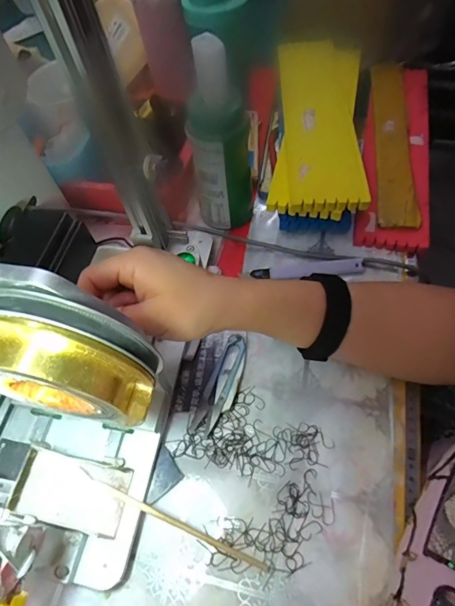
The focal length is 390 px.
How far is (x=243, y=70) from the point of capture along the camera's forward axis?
1.764 feet

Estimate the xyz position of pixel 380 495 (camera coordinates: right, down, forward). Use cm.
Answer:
(12.6, 15.8, 32.3)

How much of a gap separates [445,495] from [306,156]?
0.342m

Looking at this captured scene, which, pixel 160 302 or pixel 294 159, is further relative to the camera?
pixel 294 159

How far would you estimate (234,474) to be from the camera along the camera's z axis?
339mm

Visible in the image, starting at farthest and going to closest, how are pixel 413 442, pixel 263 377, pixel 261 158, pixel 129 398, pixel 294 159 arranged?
pixel 261 158, pixel 294 159, pixel 263 377, pixel 413 442, pixel 129 398

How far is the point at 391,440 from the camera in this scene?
1.127 ft

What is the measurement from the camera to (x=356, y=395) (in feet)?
1.197

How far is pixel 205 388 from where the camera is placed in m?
0.376

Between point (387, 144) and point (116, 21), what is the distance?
1.556 feet

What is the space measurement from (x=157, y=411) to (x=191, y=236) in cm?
20.7

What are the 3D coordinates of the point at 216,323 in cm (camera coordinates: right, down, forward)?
(-0.8, 1.5, 28.5)

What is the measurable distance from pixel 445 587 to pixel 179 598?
0.608ft

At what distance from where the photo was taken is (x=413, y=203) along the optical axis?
17.43 inches

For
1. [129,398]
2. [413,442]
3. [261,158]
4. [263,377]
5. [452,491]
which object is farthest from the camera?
[261,158]

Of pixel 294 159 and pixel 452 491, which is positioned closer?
pixel 452 491

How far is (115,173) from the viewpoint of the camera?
350 millimetres

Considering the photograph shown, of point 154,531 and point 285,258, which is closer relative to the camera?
point 154,531

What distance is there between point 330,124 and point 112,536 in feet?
1.518

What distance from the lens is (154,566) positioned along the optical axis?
0.311m

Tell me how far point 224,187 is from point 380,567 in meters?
0.368

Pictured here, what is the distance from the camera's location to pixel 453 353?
0.317m

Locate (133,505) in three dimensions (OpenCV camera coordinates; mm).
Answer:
(-76, 163, 315)
